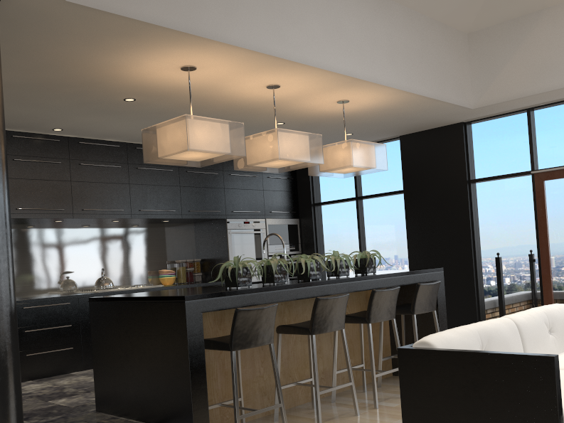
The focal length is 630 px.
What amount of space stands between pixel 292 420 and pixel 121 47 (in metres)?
2.99

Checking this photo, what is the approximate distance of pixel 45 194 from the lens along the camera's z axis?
6.53 metres

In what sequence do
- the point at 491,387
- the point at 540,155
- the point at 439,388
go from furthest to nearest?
the point at 540,155 → the point at 439,388 → the point at 491,387

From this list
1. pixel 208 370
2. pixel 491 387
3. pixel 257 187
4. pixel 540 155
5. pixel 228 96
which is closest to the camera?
pixel 491 387

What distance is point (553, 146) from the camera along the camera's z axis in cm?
685

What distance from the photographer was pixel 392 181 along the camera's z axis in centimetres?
828

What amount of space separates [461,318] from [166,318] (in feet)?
15.0

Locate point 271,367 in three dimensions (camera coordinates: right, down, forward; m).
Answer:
(-0.09, 1.28, 5.08)

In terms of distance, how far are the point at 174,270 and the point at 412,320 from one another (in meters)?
3.56

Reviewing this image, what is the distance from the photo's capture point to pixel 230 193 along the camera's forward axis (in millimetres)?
8360

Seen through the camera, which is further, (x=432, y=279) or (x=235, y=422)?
(x=432, y=279)

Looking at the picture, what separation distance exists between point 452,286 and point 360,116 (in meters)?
2.38

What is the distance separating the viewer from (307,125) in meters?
7.10

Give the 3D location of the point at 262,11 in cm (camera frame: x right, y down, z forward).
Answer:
(-14, -143, 462)

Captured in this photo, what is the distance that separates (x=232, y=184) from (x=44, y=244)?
251 centimetres

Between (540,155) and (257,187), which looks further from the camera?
(257,187)

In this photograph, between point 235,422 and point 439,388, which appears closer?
point 439,388

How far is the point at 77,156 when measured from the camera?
22.4 ft

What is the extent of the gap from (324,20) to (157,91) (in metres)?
1.50

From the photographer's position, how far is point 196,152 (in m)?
4.61

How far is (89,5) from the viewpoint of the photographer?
3.61m

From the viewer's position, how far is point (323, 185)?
911 cm

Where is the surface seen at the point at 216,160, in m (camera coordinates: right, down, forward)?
(-0.51, -0.40, 4.98)
